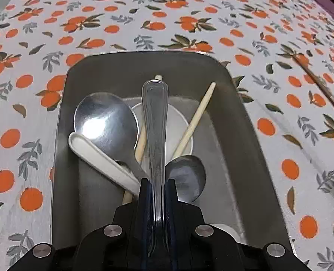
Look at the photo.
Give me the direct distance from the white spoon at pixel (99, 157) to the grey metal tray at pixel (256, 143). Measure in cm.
about 10.0 centimetres
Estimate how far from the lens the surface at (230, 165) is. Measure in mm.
about 177 millimetres
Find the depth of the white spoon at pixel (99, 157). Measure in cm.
about 14.3 centimetres
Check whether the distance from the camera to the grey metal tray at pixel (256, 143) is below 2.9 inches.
nope
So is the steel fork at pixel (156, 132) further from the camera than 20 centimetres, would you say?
nope
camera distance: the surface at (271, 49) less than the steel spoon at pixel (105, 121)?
nope
